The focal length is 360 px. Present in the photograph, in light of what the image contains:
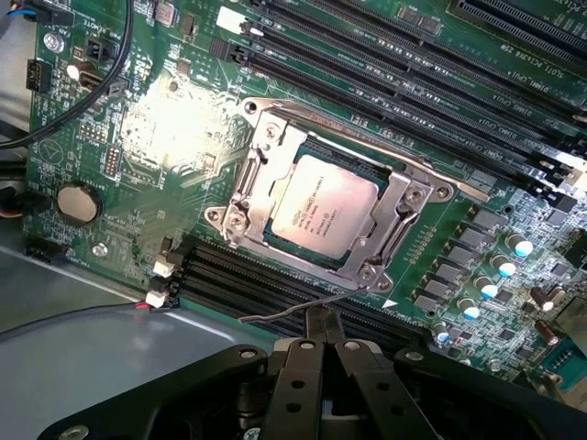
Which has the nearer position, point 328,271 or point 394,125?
point 394,125

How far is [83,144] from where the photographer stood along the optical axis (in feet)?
0.56

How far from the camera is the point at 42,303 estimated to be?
177 mm

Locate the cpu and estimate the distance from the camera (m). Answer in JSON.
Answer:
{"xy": [326, 206], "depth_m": 0.163}

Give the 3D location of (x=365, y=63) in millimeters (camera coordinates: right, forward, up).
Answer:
(29, 142, 63)

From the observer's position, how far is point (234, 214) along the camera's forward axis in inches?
6.78

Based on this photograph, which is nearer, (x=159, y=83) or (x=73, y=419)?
(x=73, y=419)

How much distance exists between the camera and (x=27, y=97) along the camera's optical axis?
0.18 metres

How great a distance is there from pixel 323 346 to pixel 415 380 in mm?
28

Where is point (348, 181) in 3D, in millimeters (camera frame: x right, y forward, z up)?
(24, 157, 19)

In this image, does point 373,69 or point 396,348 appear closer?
point 373,69

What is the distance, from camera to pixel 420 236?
17.3 cm

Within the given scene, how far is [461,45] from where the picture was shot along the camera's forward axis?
13.8 centimetres

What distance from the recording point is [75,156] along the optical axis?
173 millimetres

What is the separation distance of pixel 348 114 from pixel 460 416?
4.51 inches

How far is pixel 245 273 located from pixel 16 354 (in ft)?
0.34

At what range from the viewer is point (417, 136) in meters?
0.15

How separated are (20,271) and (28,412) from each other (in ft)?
0.26
